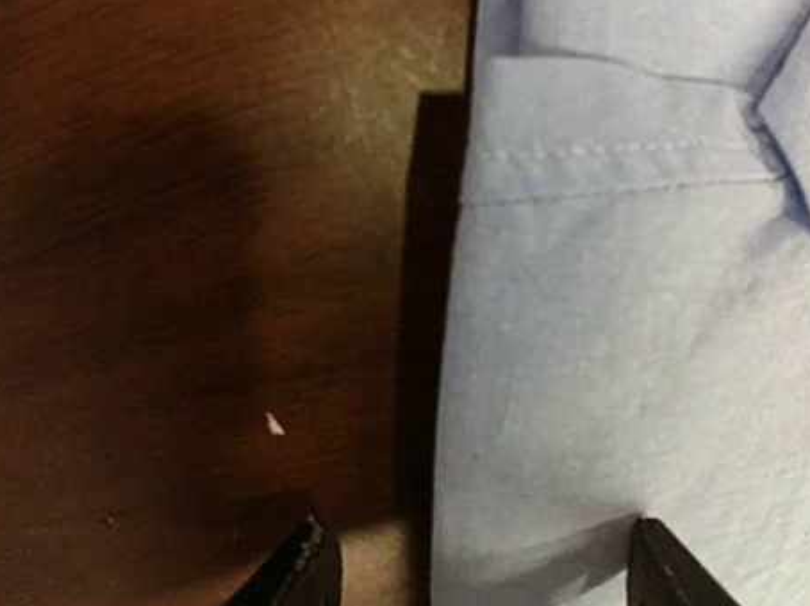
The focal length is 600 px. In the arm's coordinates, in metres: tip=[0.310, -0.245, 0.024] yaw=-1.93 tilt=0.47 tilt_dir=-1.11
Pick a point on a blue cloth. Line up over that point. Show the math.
Blue cloth: pixel (741, 323)
Where the gripper would land: (483, 549)
Offset right in the picture ≈ 0.040 m
Offset up in the picture ≈ 0.039 m
Picture right, in the arm's axes = (cos(yaw), sin(yaw)) = (cos(-1.93), sin(-1.93)) = (-0.352, -0.936)
Picture up, in the arm's axes = (-sin(yaw), cos(yaw)) = (0.936, -0.352)
Move = offset right × picture right + offset up × picture up = 0.040 × (-0.352, -0.936) + 0.039 × (0.936, -0.352) = (0.022, -0.051) m
Goal = tip + move = (0.310, -0.245) + (0.022, -0.051) = (0.332, -0.296) m
Length of the move = √(0.022² + (-0.051)²) = 0.056 m
Already lined up (within 0.02 m)? 0.056 ≥ 0.02, so no
